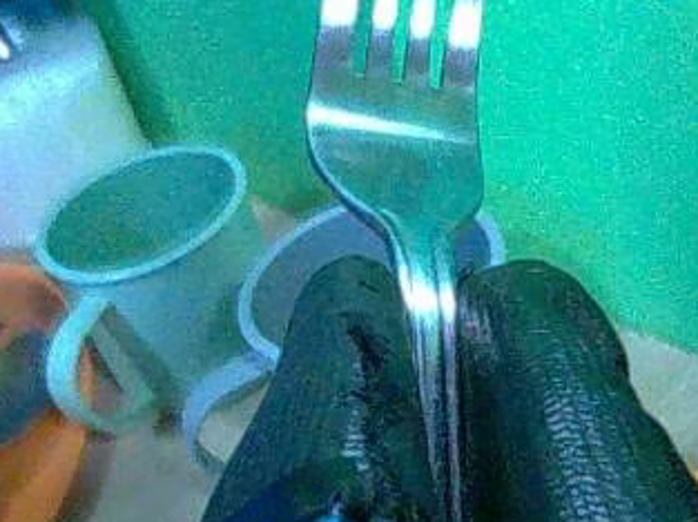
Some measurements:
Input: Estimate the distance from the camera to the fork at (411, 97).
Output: 5 inches
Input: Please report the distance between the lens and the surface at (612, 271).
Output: 13 inches
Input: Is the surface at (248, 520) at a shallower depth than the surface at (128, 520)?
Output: Yep
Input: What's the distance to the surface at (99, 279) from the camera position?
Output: 12 inches
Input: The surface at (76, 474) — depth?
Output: 14 inches
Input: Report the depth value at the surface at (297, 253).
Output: 12 inches
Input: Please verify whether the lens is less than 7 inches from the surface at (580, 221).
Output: Nope
